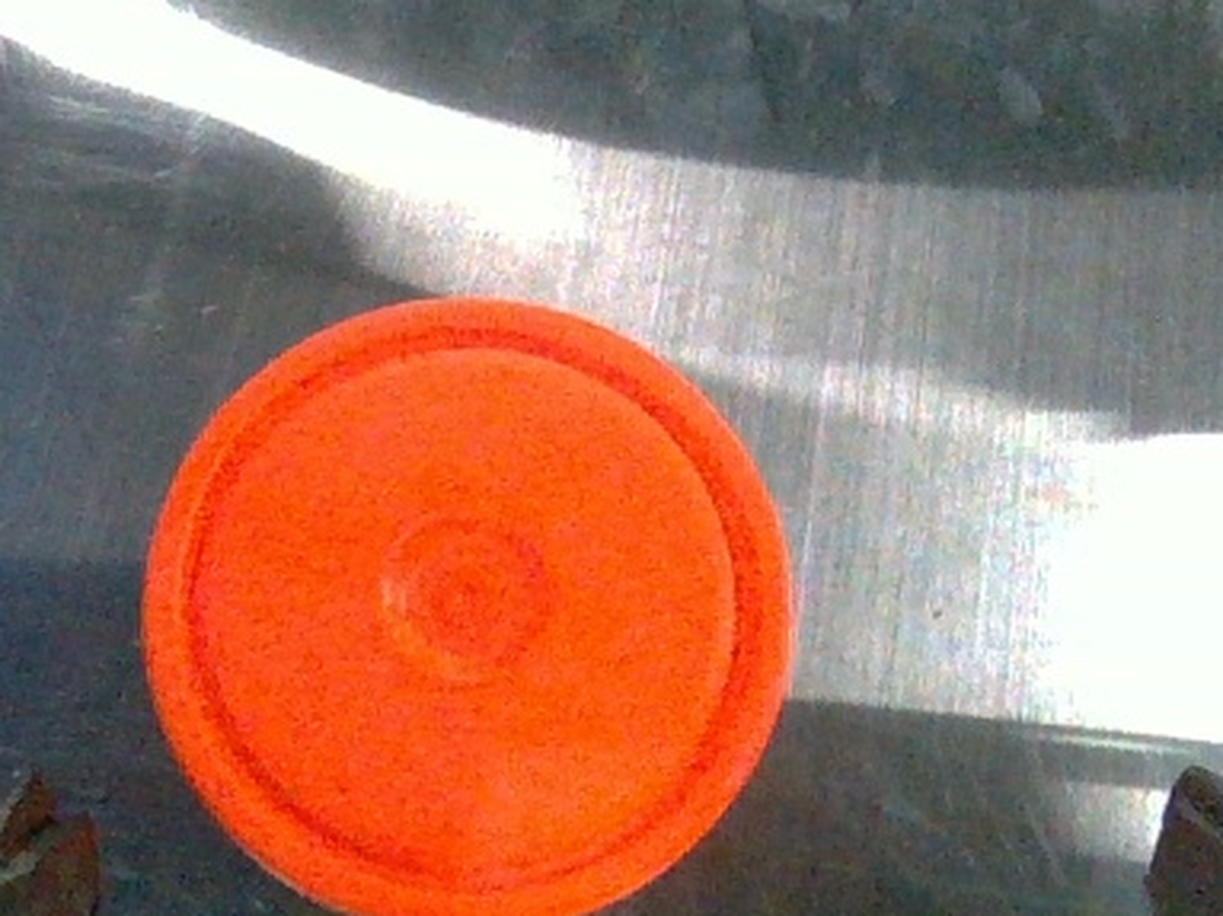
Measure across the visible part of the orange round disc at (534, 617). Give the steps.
True size ≈ 4.5 cm
Edge pixels: (145, 617), (790, 617)
Size in pixels = 790 - 145 = 645 px
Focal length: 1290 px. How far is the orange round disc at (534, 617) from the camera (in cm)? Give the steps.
Depth = focal length × true size / size in pixels = 1290 × 4.5 / 645 = 9.0 cm
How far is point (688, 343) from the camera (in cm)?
18.2
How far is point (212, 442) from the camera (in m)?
0.092
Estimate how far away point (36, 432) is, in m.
0.179
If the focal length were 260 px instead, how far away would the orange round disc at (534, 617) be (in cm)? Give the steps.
Depth = focal length × true size / size in pixels = 260 × 4.5 / 645 = 1.8 cm
